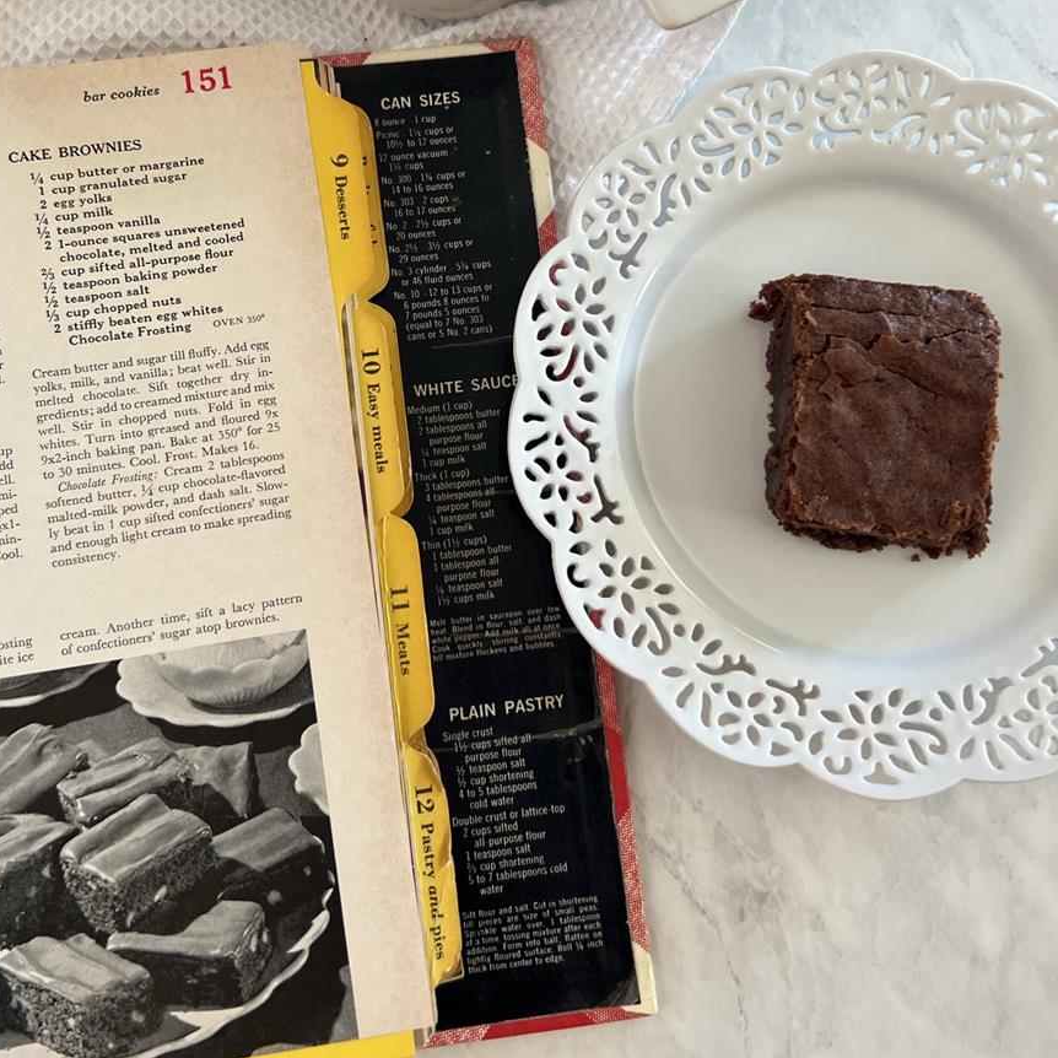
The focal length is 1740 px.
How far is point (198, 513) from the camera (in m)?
0.45
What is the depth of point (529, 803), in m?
0.45
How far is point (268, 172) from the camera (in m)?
0.46
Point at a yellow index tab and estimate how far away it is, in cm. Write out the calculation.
Position in the image: (344, 189)
Endpoints: (311, 61), (360, 293)
Size in pixels = √((360 - 311)² + (293 - 61)²) = 237 px
True size ≈ 6.3 cm
Depth = focal length · true size / size in pixels = 1740 · 6.3 / 237 = 46.3 cm
